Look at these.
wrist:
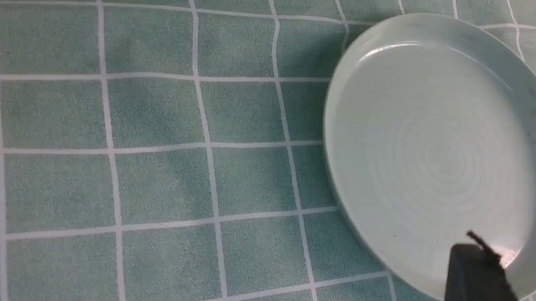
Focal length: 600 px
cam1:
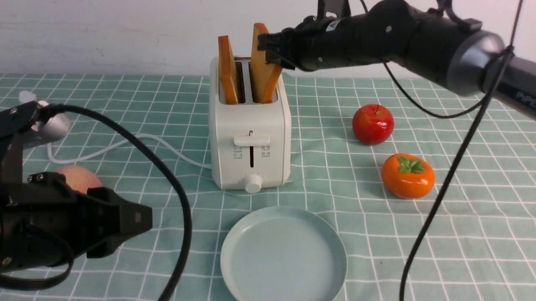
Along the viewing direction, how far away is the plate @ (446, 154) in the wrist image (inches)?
14.1 inches.
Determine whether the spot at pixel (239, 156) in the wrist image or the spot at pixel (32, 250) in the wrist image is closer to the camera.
The spot at pixel (32, 250) in the wrist image.
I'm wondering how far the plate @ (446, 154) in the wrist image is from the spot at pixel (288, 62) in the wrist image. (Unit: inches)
4.4 inches.
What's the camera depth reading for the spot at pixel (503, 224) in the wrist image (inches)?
14.2 inches.
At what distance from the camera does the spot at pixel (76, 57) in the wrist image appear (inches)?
12.0 inches.
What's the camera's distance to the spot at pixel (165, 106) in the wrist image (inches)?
12.5 inches.
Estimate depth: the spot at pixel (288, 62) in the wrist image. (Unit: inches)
13.8 inches.
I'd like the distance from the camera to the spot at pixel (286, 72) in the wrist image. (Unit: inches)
13.7 inches.
